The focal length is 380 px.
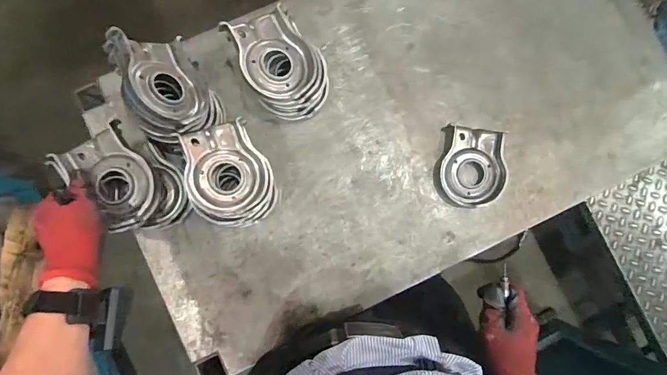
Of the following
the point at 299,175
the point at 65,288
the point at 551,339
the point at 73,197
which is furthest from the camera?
the point at 551,339

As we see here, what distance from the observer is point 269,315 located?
575mm

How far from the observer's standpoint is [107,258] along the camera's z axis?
1.304m

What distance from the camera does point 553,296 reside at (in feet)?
4.135

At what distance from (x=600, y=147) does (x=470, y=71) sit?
0.248 meters

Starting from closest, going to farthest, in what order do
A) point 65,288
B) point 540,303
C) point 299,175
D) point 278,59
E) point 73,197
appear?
point 65,288, point 73,197, point 278,59, point 299,175, point 540,303

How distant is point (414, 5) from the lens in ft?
2.034

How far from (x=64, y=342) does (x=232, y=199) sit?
0.231 m

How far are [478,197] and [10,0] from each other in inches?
63.17

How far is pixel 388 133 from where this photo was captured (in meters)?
0.601

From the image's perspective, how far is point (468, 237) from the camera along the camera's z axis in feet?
1.927

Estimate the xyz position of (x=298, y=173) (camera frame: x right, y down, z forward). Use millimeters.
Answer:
(-54, -22, 599)

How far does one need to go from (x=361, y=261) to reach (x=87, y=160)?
401 mm

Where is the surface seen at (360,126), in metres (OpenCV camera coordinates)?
(0.045, -0.098, 0.604)

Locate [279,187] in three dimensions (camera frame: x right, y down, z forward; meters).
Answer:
(-0.084, 0.000, 0.598)

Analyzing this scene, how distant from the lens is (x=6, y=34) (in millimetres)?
1311

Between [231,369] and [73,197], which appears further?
[231,369]

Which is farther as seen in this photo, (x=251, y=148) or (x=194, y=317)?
(x=194, y=317)

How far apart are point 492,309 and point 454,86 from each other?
0.345 m

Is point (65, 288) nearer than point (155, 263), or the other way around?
point (65, 288)

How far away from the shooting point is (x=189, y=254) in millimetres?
589

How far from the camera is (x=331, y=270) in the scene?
0.584 meters

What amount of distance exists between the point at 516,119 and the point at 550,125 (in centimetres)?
6.4
